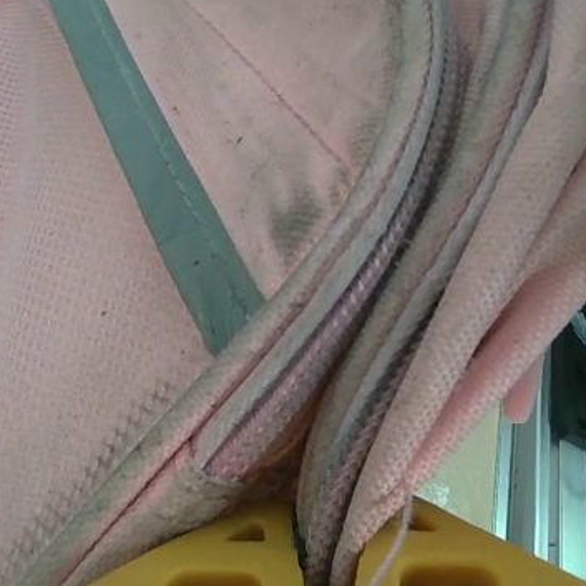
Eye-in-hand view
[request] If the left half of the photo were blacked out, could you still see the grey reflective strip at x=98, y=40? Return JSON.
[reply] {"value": "no"}
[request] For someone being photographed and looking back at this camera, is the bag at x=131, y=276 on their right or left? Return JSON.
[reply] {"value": "right"}
